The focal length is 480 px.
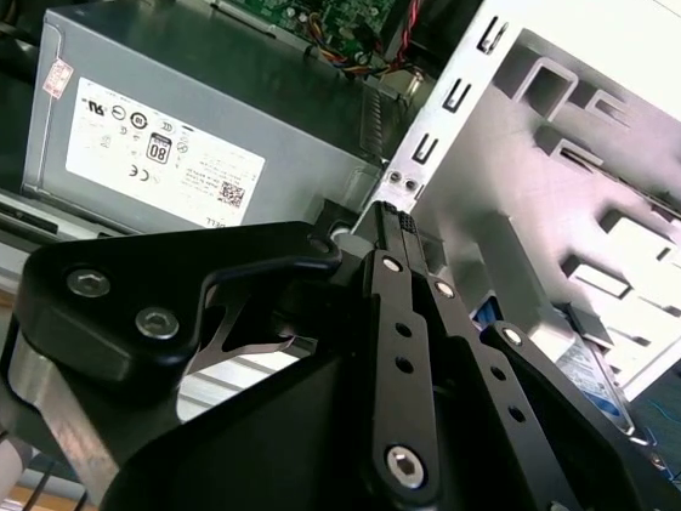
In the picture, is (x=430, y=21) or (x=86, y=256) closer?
(x=86, y=256)

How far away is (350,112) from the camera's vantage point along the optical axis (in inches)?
9.80

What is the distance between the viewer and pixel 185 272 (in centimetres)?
8.7

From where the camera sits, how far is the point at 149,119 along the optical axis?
0.639 ft

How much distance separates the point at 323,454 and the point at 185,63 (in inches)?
6.91

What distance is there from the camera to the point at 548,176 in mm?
355

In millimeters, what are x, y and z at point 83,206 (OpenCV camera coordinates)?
(-115, -22, 216)

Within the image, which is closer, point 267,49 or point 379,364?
point 379,364

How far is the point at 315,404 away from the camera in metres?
0.077

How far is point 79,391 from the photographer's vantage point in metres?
0.071

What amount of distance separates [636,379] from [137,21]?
1.671 ft

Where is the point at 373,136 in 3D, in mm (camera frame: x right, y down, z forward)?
(16, -57, 231)

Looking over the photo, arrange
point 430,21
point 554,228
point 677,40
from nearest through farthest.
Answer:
point 430,21 < point 677,40 < point 554,228

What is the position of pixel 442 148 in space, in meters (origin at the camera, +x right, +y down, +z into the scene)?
(0.038, -0.040, 0.179)

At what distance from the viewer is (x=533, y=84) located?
31.5cm

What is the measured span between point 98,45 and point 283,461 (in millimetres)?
178

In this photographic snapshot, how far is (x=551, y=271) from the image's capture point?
0.396 metres

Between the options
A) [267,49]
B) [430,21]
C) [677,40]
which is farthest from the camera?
[677,40]

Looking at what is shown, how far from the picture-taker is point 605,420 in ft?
0.319

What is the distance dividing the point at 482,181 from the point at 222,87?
22.8 cm

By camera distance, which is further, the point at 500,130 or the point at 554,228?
the point at 554,228

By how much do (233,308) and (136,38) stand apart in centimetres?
14.7

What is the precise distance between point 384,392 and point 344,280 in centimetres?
4.4
